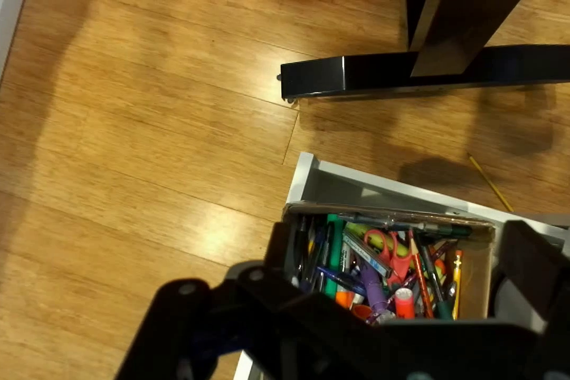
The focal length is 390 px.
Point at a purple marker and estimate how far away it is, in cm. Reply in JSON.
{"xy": [367, 272], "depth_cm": 40.8}
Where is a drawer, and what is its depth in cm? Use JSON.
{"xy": [328, 183], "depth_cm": 50.2}
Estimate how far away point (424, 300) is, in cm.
40.1
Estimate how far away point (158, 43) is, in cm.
98.9
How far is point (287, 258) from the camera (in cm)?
13.6
